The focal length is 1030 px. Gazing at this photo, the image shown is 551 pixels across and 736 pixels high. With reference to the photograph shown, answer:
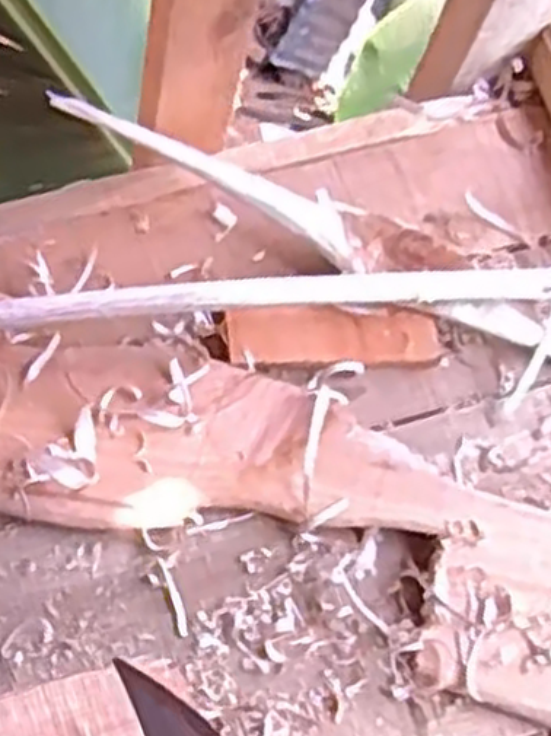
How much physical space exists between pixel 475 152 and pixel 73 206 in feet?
0.80

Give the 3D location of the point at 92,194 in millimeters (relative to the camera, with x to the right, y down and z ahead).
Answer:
(-110, -102, 622)

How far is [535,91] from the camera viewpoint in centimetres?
70.3

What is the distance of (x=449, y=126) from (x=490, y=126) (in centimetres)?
2.4

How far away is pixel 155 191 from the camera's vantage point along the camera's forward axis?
2.059 ft

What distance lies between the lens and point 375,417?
23.57 inches

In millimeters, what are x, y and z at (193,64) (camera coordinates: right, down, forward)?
(-46, -158, 568)

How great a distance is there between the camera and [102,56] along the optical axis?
1.19 m

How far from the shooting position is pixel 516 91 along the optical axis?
704 millimetres

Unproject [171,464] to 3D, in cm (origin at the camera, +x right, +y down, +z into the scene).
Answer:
(-5.6, 5.2, 54.8)

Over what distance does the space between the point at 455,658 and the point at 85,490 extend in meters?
0.21

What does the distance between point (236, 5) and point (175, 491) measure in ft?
0.80

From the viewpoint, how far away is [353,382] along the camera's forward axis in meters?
0.60

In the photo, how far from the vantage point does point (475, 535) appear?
550 mm

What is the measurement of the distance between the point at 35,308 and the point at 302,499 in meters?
0.17

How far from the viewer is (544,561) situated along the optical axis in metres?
0.55

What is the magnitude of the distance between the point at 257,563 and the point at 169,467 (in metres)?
0.07

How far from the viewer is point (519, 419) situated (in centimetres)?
60.4
